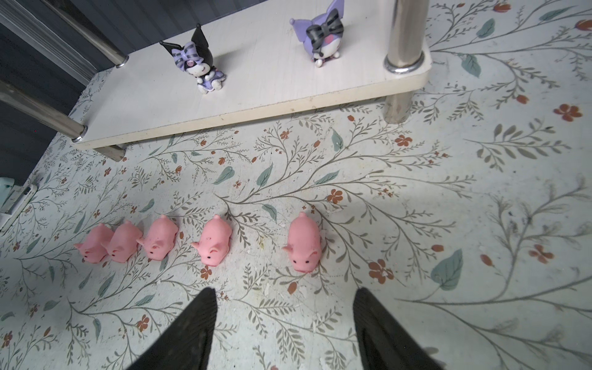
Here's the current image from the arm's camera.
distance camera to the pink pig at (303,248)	18.3 centimeters
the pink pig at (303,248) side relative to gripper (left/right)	right
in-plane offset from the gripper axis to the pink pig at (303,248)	right 1.7 centimeters; down 4.5 centimeters
